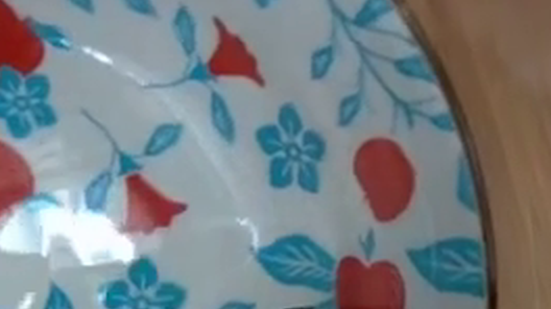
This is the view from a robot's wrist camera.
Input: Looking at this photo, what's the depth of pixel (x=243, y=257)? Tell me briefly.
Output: That's 106 millimetres.
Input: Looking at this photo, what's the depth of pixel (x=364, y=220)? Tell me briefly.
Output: That's 90 millimetres.
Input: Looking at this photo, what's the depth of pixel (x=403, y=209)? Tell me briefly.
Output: That's 84 millimetres.
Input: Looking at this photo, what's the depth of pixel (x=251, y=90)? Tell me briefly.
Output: That's 101 millimetres.
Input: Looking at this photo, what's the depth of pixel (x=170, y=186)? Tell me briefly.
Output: That's 111 millimetres.
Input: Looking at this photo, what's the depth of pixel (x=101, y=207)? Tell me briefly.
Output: That's 114 millimetres.
